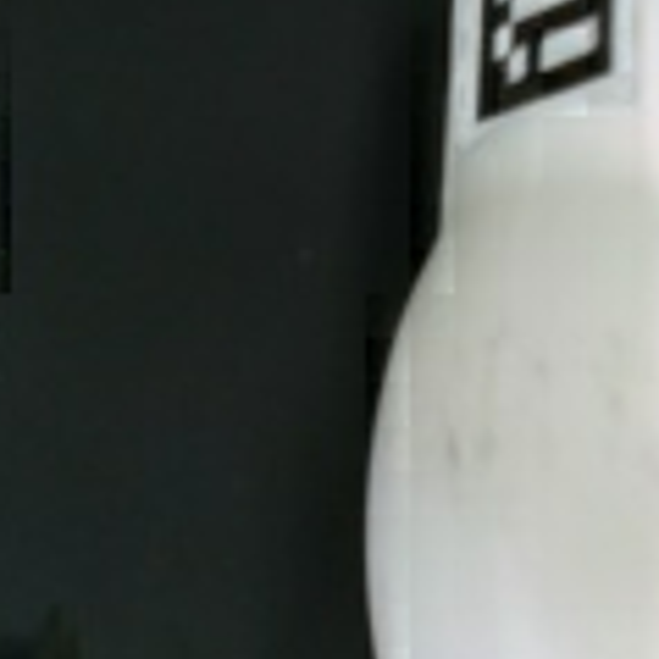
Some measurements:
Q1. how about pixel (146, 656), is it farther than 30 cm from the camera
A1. No.

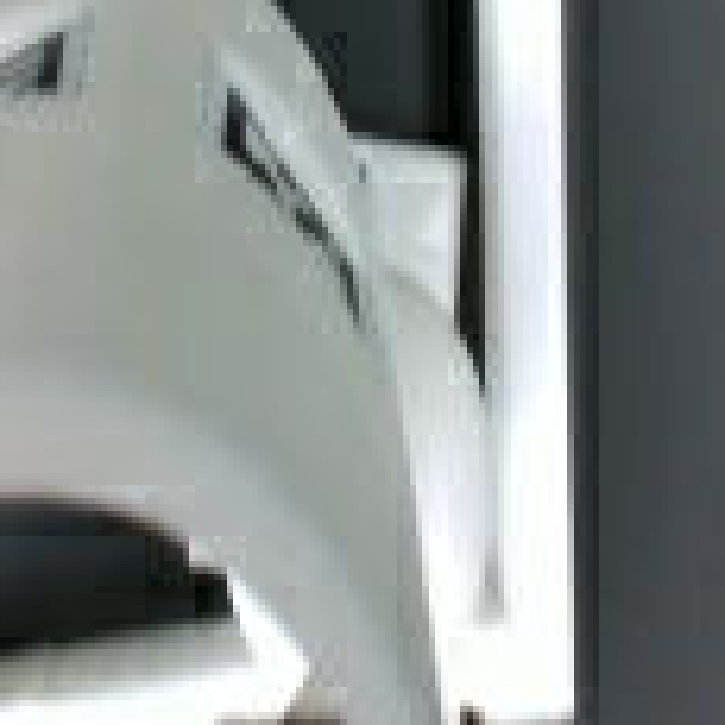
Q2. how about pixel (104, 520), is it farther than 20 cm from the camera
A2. Yes.

